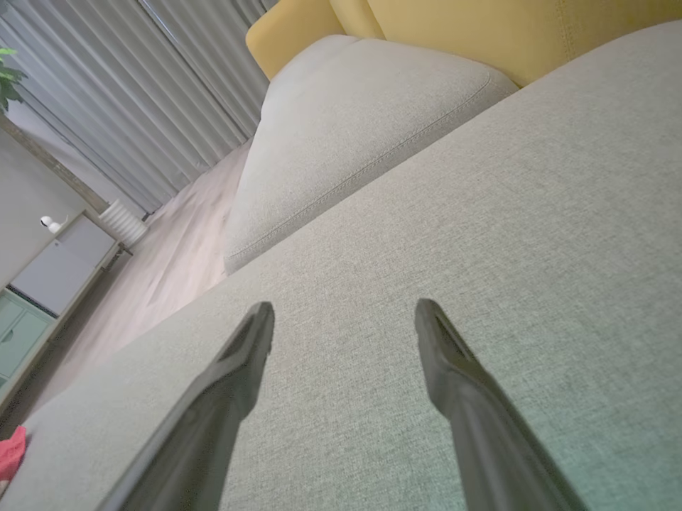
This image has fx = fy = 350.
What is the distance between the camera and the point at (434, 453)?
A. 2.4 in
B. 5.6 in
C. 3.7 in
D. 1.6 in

B

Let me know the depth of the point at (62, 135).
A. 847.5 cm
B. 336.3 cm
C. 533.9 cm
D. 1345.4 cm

B

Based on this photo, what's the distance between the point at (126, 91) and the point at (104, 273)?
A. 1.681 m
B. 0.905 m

A

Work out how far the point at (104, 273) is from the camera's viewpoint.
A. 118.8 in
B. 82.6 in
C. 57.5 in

A

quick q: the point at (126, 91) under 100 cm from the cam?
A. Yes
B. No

B

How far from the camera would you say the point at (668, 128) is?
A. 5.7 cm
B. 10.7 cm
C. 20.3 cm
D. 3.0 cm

C

